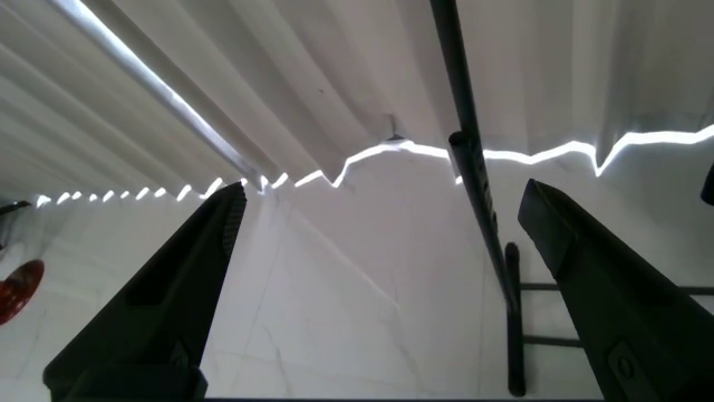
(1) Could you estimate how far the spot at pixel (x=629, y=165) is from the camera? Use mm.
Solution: 1051 millimetres
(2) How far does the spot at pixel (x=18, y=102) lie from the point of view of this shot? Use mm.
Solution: 1414 millimetres
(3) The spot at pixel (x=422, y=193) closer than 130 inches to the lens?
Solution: Yes
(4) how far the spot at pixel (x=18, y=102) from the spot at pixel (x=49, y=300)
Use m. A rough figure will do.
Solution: 1.06 metres
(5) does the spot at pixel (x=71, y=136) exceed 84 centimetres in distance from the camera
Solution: Yes
